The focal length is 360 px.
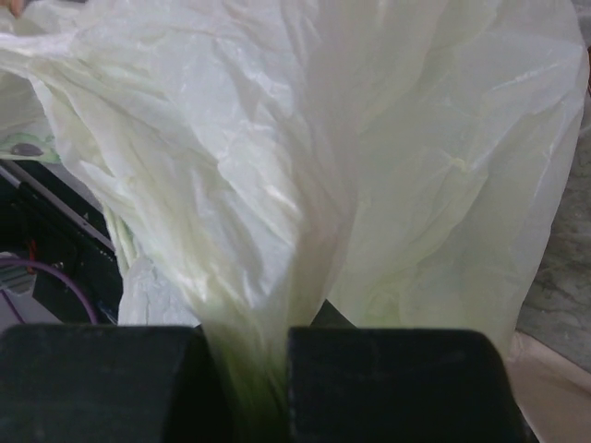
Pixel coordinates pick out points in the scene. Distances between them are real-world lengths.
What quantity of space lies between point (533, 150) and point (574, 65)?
0.180 feet

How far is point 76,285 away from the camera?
42.5cm

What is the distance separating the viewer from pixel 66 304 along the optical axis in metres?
0.437

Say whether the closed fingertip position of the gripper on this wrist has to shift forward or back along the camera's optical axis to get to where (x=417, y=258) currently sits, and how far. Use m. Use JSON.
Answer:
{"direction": "forward", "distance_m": 0.112}

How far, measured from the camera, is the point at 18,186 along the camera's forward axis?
1.415 ft

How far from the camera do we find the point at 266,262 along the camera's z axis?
0.282 ft

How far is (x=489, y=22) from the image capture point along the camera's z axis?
0.783 ft

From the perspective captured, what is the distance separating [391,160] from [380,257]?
6.9cm

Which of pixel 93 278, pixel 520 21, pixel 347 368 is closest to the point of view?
pixel 347 368

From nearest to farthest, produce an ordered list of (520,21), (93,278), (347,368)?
(347,368), (520,21), (93,278)

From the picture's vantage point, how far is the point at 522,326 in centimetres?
27.0

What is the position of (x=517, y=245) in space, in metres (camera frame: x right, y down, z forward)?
(0.144, 0.017, 0.240)

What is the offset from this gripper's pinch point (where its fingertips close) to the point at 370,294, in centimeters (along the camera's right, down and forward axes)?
(5.5, 3.6, 11.4)

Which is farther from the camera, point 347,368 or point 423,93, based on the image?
point 423,93

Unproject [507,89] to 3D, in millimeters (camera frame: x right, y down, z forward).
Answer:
(137, -87, 240)

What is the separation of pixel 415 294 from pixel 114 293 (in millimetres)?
332

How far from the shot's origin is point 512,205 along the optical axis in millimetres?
241

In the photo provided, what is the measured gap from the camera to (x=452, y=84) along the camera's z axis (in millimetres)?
252

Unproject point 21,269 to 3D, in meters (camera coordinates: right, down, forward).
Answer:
(-0.352, 0.062, 0.450)

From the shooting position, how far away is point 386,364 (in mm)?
32

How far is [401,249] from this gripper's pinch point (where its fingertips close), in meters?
0.134

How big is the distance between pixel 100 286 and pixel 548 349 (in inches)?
17.40

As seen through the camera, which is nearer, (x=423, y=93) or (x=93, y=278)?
(x=423, y=93)

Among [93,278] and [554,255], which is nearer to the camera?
[554,255]

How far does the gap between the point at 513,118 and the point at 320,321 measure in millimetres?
225

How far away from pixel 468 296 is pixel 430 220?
60 mm

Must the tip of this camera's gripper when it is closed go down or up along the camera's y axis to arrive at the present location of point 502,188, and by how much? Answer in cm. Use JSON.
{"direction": "up", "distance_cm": 3.9}
